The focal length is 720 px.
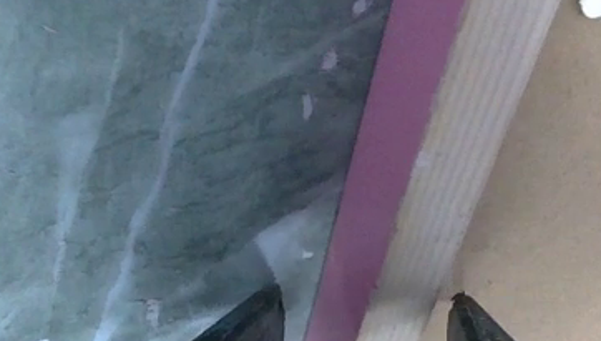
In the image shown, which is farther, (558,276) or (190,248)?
(558,276)

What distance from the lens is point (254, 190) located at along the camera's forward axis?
5.15 inches

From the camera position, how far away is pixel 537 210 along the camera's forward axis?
14.7 cm

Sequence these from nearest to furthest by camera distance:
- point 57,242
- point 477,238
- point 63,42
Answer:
1. point 63,42
2. point 57,242
3. point 477,238

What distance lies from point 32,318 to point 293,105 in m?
0.061

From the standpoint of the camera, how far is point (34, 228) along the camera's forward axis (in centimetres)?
12.2

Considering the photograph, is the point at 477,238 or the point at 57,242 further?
the point at 477,238

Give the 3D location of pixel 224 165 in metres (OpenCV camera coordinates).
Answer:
(-0.012, -0.001, 0.125)

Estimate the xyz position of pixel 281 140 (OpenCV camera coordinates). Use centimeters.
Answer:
(-0.3, -0.5, 12.5)

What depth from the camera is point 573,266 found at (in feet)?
0.539

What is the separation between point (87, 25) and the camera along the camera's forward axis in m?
0.104

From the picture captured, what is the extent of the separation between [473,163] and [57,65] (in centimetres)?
6.7

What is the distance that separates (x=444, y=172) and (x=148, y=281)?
0.059m

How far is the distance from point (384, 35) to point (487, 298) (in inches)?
2.88

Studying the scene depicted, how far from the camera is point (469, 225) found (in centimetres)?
14.3

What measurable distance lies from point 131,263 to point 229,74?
41mm

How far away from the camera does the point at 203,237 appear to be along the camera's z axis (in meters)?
0.134

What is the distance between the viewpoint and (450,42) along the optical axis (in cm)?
10.5

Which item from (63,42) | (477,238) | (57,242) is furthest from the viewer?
(477,238)

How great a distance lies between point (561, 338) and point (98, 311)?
0.386ft

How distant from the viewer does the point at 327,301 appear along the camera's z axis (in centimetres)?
14.6

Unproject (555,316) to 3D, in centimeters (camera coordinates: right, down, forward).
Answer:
(6.5, 3.7, 17.5)

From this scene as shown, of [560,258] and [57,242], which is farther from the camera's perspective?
[560,258]
